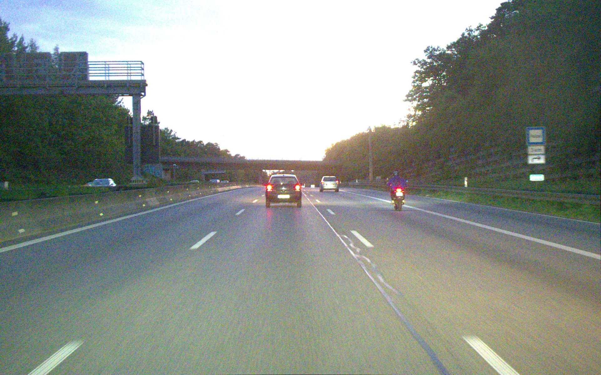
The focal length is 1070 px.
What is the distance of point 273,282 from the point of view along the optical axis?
47.3ft

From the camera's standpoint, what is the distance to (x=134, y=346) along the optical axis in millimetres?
9202

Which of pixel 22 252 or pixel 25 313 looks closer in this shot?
pixel 25 313

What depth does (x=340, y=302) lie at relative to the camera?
12185 millimetres

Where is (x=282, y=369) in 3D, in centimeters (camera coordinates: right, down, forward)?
(-12, 140, 811)

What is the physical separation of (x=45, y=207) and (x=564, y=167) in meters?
38.3

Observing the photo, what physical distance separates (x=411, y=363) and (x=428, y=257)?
1023cm

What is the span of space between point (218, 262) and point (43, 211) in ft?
34.8

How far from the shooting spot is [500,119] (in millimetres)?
77850

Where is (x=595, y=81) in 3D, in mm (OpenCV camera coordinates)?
(15075, -5163, 54434)

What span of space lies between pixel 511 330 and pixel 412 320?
1053 mm

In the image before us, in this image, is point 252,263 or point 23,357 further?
point 252,263

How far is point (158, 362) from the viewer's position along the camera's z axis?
8.46m

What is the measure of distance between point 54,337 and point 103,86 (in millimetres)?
47109

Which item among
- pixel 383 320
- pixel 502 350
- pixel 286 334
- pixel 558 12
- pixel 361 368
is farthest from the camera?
pixel 558 12

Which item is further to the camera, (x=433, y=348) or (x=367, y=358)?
(x=433, y=348)

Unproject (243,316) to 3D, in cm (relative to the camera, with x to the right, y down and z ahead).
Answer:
(-56, 136, 1104)

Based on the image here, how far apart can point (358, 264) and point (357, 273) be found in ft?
5.26

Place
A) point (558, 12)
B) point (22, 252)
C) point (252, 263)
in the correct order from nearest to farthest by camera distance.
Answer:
point (252, 263), point (22, 252), point (558, 12)

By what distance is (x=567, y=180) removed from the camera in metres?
48.1

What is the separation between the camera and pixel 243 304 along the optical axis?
12.1m

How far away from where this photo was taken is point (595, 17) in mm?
53941

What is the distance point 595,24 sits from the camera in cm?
5292
